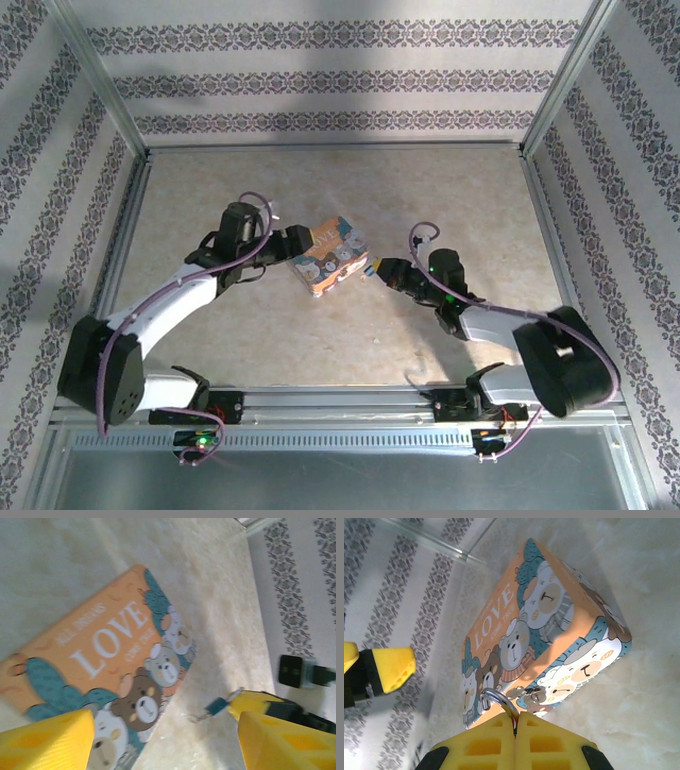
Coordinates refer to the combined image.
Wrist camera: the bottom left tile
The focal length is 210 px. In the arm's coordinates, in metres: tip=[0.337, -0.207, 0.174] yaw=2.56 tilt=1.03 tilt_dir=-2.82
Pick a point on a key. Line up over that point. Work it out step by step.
Key: at (216, 706)
Where the gripper would land: (49, 711)
Error right in the image ≈ 0.148 m
Error up in the image ≈ 0.005 m
Image right, in the arm's axes = (cos(yaw), sin(yaw)) = (cos(2.56), sin(2.56)) = (-0.836, 0.549)
Image up, in the arm's axes = (-sin(yaw), cos(yaw)) = (-0.549, -0.836)
Move = error right × image right + error up × image up = 0.148 × (-0.836, 0.549) + 0.005 × (-0.549, -0.836) = (-0.126, 0.077) m
New position = tip + move = (0.337, -0.207) + (-0.126, 0.077) = (0.211, -0.130) m
Distance to move = √((-0.126)² + 0.077²) = 0.148 m
Lined up before the move (within 0.02 m)? 0.148 ≥ 0.02, so no
